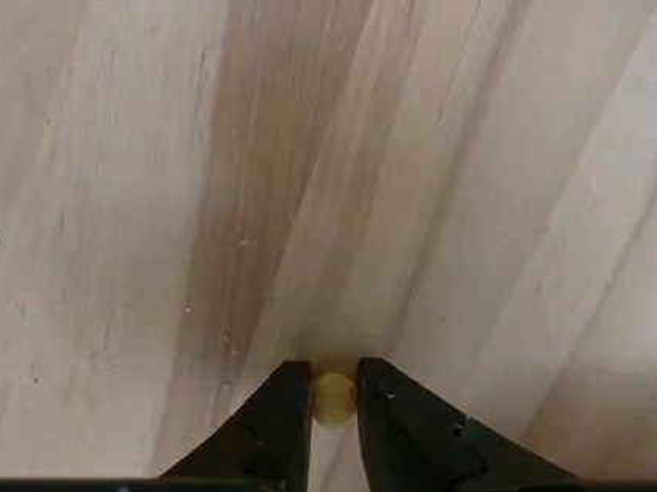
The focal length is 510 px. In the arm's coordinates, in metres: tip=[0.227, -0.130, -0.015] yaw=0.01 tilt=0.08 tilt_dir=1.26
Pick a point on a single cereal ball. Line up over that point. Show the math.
Single cereal ball: at (333, 398)
Going straight down, the gripper lands at: (338, 371)
Offset right in the picture ≈ -0.002 m
Offset up in the picture ≈ -0.002 m
Picture right, in the arm's axes = (cos(yaw), sin(yaw)) = (cos(0.01), sin(0.01)) = (1.000, 0.010)
Picture up, in the arm's axes = (-sin(yaw), cos(yaw)) = (-0.010, 1.000)
Move = offset right · picture right + offset up · picture up = -0.002 · (1.000, 0.010) + (-0.002) · (-0.010, 1.000) = (-0.002, -0.002) m
New position = tip + move = (0.227, -0.130) + (-0.002, -0.002) = (0.225, -0.132) m
Length of the move = √((-0.002)² + (-0.002)²) = 0.003 m
Lined up before moving (within 0.02 m)? 0.003 < 0.02, so yes
